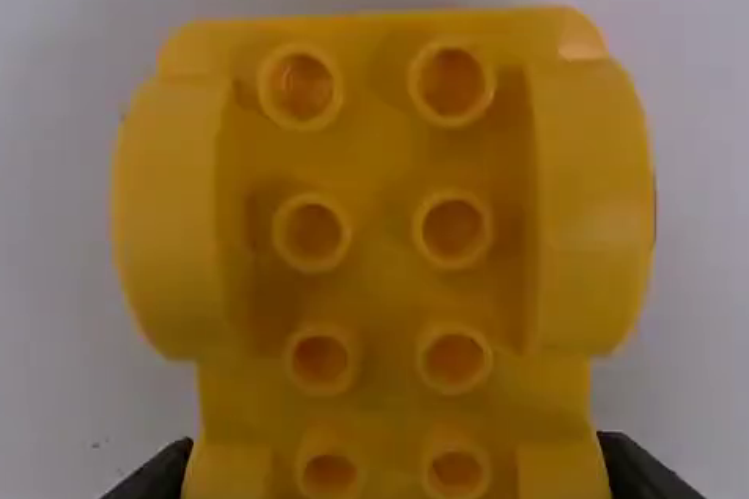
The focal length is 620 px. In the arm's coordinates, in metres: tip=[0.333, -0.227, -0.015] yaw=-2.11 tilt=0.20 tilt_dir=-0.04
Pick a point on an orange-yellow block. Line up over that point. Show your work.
Orange-yellow block: pixel (384, 216)
Spot straight below the gripper: (399, 469)
Error right in the picture ≈ 0.000 m
Error up in the picture ≈ 0.043 m
Picture right, in the arm's axes = (cos(yaw), sin(yaw)) = (cos(-2.11), sin(-2.11)) = (-0.513, -0.858)
Picture up, in the arm's axes = (-sin(yaw), cos(yaw)) = (0.858, -0.513)
Move = error right × picture right + error up × picture up = 0.000 × (-0.513, -0.858) + 0.043 × (0.858, -0.513) = (0.037, -0.022) m
Goal = tip + move = (0.333, -0.227) + (0.037, -0.022) = (0.370, -0.249) m
Length of the move = √(0.037² + (-0.022)²) = 0.043 m
Lined up before the move (within 0.02 m)? 0.043 ≥ 0.02, so no
